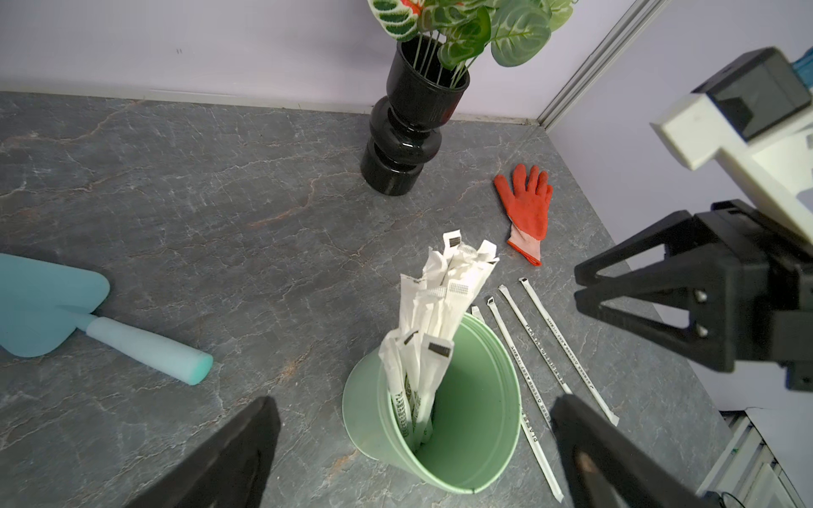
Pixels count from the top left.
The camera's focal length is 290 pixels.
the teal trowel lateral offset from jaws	28 cm to the left
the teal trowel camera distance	25 cm
